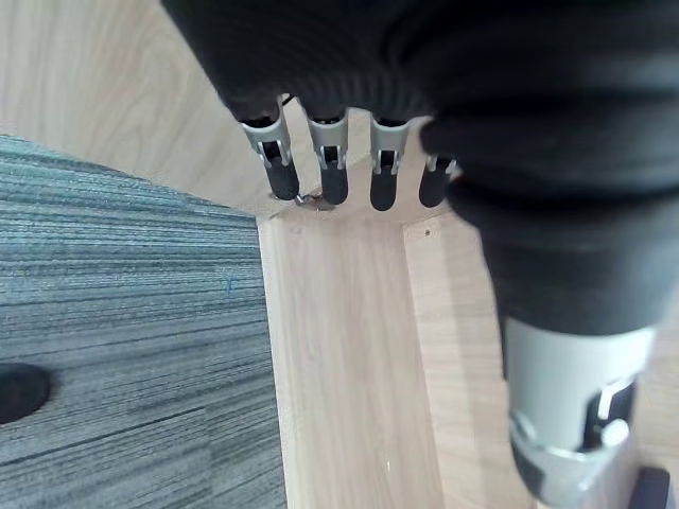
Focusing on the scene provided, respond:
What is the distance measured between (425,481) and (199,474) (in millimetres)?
388

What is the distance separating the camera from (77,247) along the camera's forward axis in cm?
41.5

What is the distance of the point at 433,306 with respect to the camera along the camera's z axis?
64.1 cm

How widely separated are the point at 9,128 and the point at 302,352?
428 millimetres

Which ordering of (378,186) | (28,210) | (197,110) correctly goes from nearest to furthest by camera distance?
(378,186), (197,110), (28,210)

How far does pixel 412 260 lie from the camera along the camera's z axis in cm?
68.4

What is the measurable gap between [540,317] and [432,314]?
0.599 metres

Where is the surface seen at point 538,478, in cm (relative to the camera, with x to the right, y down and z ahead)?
(4.4, 4.7, 7.6)

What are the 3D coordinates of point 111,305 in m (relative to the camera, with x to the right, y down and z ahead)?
(-0.296, 0.040, 0.421)

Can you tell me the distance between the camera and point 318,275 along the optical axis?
21.84 inches

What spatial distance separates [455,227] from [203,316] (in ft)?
1.473

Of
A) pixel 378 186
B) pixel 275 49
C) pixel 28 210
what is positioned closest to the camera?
pixel 275 49

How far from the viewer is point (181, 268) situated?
19.00 inches

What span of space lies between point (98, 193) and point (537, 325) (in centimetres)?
54.2

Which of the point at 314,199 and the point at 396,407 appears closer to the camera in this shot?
the point at 314,199

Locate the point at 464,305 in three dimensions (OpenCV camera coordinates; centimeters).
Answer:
(20.8, 5.7, 58.9)

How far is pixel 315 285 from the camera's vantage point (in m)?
0.546

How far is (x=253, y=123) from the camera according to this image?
116 millimetres

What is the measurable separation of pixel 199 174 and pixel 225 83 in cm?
38.0

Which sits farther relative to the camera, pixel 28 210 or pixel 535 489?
pixel 28 210

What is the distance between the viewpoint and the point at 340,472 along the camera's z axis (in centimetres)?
50.4

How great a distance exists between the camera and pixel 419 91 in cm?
6.3

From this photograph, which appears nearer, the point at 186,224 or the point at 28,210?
the point at 28,210
